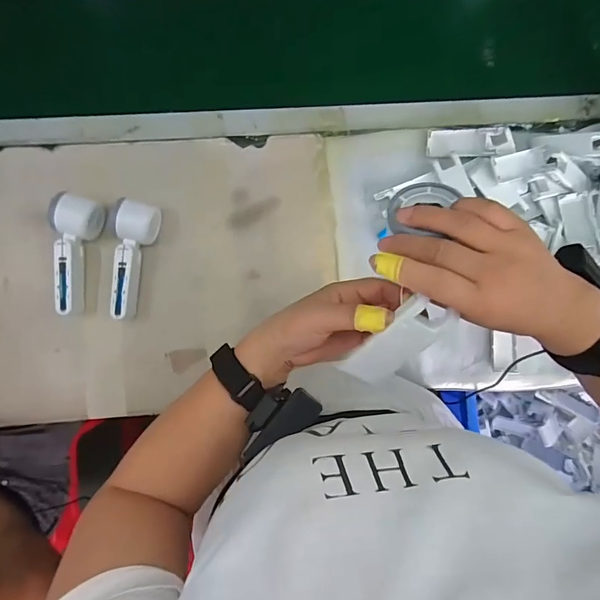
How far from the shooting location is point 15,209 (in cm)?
58.2

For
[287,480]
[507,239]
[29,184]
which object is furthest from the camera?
[29,184]

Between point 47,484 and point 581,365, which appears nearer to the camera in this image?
point 581,365

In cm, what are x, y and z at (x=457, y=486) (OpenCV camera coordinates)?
(9.1, 10.7, 23.8)

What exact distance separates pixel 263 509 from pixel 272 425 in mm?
105

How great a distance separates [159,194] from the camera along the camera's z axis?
1.993ft

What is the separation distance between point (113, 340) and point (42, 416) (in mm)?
143

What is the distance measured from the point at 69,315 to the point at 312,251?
1.189 feet

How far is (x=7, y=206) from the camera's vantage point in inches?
22.91

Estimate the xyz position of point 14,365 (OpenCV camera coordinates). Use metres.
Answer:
(-0.406, 0.094, 0.585)

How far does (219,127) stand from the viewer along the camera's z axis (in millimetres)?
624

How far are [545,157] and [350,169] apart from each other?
0.29 m

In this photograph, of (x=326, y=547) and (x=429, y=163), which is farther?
(x=429, y=163)

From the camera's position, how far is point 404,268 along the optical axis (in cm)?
27.1

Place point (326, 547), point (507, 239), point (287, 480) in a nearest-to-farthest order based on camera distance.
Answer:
point (326, 547) < point (287, 480) < point (507, 239)

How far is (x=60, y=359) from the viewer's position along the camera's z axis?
585mm

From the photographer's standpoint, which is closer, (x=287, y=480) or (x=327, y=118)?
(x=287, y=480)

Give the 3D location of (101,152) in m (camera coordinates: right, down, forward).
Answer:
(-0.287, -0.213, 0.597)

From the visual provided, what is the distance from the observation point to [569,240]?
1.978 ft

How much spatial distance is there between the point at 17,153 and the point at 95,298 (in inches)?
9.16

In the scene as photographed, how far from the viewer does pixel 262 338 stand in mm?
354

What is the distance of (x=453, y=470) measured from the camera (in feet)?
0.81

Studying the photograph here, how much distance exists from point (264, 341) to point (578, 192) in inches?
21.36
